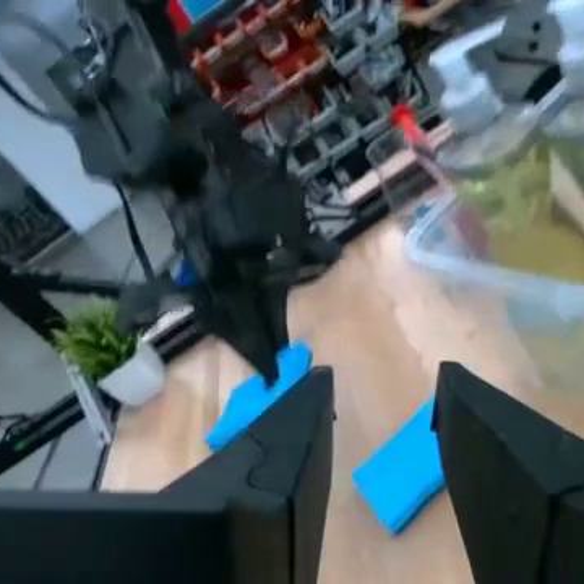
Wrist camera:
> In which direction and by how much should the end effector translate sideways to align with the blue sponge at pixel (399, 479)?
Probably 0.041m right.
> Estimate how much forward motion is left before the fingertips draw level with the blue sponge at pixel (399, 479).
Approx. 0.218m.
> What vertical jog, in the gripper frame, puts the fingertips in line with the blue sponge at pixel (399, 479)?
0.207m down.
